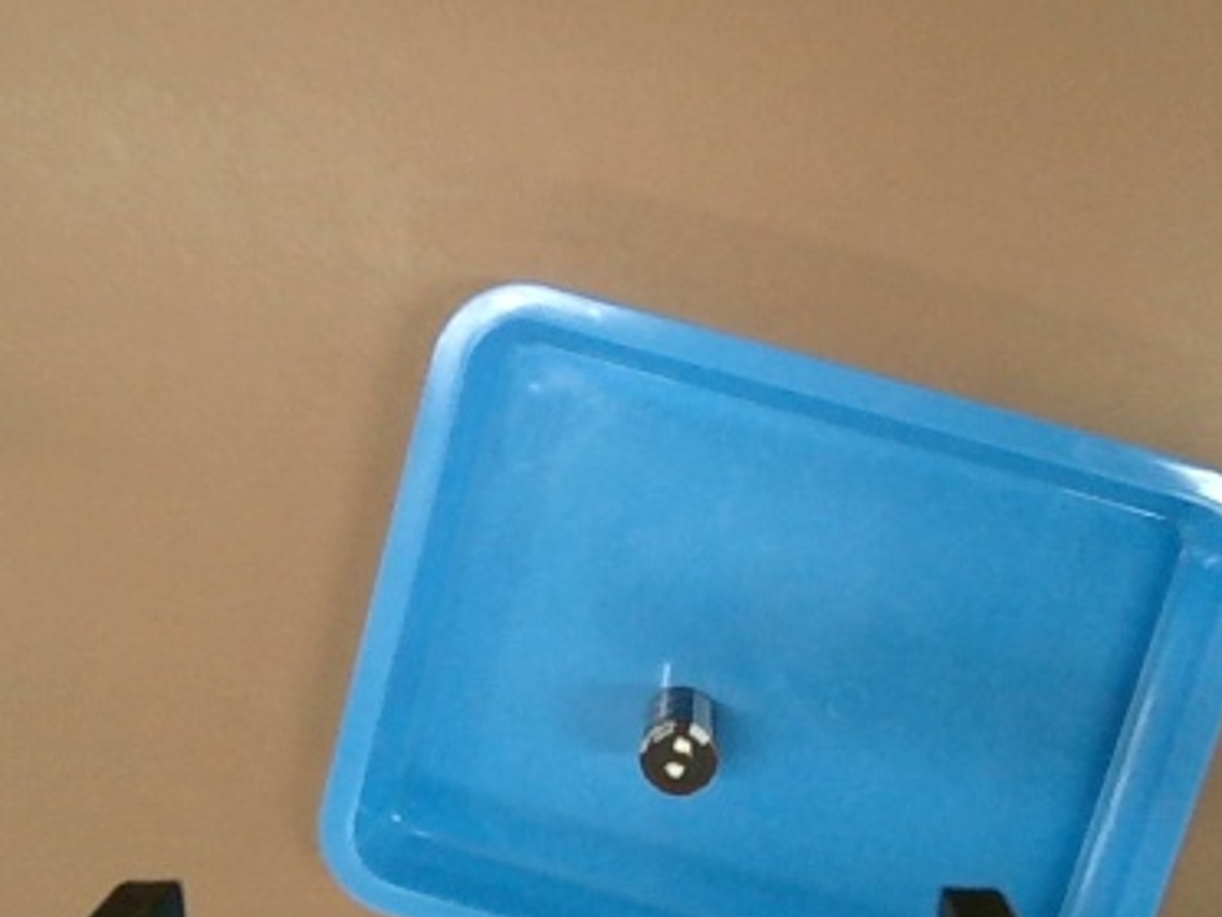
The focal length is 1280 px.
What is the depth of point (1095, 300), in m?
0.503
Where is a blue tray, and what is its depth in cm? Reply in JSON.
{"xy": [964, 619], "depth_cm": 52.1}
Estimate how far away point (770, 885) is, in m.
0.540
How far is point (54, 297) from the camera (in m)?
0.521
